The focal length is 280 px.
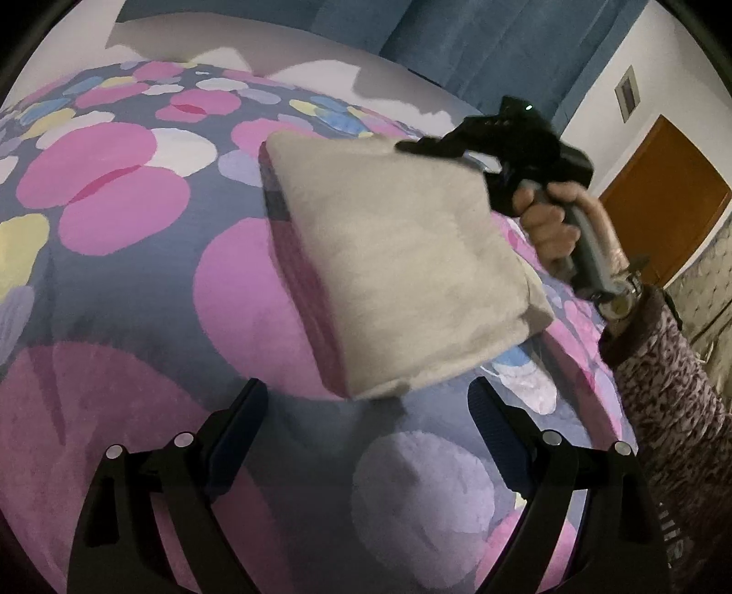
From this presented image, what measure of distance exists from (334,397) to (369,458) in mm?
35

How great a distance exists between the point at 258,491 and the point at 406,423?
8.2 centimetres

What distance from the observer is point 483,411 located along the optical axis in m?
0.096

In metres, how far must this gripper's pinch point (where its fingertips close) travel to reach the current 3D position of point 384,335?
0.024

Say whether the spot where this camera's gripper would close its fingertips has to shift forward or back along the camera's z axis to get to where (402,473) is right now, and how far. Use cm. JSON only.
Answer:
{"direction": "back", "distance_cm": 2.0}

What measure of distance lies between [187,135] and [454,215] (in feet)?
0.960

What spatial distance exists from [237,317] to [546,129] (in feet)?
0.861

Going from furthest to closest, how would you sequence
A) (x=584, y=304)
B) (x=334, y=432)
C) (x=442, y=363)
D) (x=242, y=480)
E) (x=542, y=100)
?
(x=542, y=100), (x=584, y=304), (x=442, y=363), (x=334, y=432), (x=242, y=480)

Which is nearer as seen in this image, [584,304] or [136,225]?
[136,225]

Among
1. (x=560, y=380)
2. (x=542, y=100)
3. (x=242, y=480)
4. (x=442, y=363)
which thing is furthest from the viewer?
(x=542, y=100)

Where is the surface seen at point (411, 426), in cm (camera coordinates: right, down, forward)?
(2.3, 6.4, 13.5)

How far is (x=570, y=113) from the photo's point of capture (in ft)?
2.533

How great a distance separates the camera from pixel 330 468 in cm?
10.4

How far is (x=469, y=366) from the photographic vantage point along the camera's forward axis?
6.64 inches

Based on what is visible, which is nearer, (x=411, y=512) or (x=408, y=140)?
(x=411, y=512)

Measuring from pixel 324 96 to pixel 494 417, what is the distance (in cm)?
74.1

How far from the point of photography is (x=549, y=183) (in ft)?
0.616

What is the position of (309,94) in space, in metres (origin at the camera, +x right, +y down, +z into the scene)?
(-0.135, -0.493, 0.514)

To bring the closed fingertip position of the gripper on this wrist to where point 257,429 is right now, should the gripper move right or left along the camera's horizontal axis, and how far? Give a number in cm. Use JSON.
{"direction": "left", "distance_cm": 4.2}

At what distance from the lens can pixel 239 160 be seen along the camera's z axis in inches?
8.93

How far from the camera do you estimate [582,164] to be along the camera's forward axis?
16.3 centimetres

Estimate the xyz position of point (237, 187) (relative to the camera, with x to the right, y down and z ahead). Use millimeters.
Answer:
(-108, -98, 202)

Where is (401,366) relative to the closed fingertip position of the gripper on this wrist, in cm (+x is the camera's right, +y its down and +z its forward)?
(1.7, -0.4, 0.6)

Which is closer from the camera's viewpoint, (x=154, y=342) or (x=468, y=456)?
(x=154, y=342)

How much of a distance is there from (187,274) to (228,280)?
25mm

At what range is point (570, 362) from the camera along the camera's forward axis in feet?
0.865

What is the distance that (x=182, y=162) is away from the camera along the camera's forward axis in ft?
0.623
